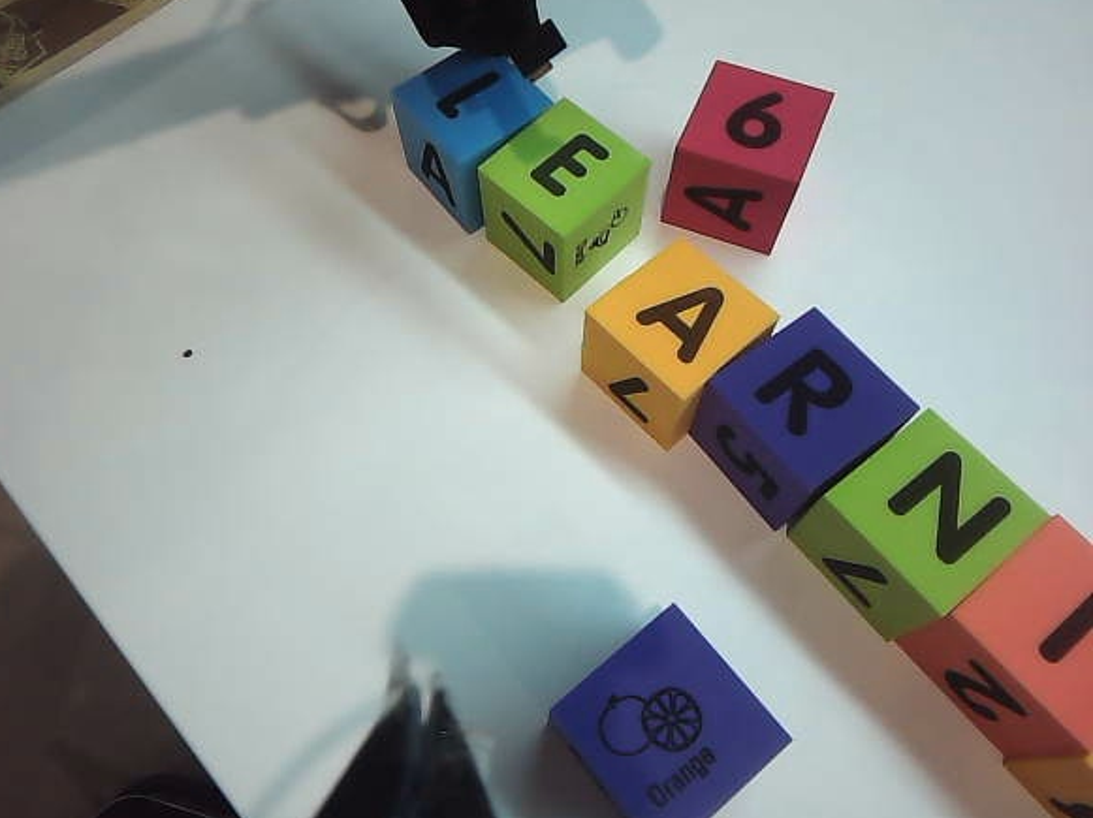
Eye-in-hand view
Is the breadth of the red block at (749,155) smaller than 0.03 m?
No.
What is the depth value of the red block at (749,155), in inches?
13.5
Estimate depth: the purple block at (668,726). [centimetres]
25.5
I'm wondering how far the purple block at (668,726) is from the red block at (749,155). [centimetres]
21.7
